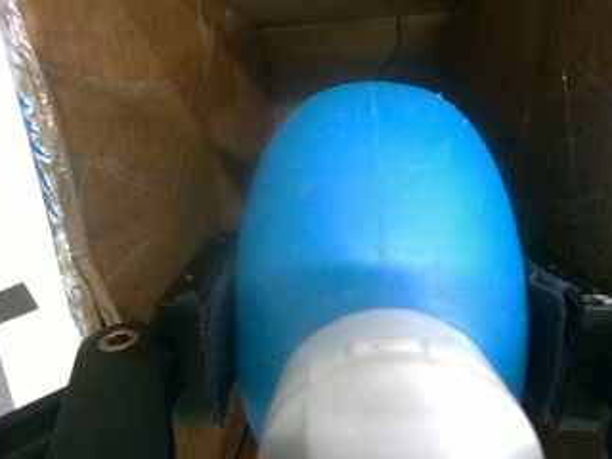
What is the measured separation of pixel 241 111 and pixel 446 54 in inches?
4.30

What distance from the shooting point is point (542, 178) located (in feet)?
0.350

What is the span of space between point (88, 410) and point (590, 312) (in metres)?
0.075

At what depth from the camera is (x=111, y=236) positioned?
8.2 cm

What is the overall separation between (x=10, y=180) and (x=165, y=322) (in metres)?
0.258

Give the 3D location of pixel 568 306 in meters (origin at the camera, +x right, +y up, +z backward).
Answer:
(0.045, -0.013, -0.068)

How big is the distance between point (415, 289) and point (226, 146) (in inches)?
3.84

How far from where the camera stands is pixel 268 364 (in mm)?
75

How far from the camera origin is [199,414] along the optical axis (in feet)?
0.251

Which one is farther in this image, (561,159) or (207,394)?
(561,159)

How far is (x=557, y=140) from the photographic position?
0.098m

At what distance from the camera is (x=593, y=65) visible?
8.2cm

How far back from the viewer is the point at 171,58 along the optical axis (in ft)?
0.351

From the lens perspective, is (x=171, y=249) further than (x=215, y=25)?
No

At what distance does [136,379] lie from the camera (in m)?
0.060

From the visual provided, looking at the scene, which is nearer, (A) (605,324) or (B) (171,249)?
(A) (605,324)

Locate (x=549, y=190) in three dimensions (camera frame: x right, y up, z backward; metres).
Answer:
(0.056, 0.009, -0.093)

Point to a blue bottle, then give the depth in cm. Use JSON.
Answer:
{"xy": [379, 220], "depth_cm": 7.2}
